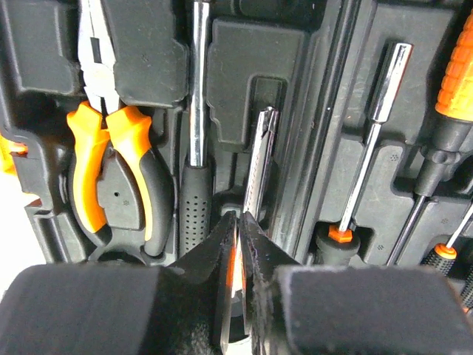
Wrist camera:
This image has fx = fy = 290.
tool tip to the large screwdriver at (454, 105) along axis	0.9 inches.
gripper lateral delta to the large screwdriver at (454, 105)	Right 3.7 inches.
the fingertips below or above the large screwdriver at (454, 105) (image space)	Below.
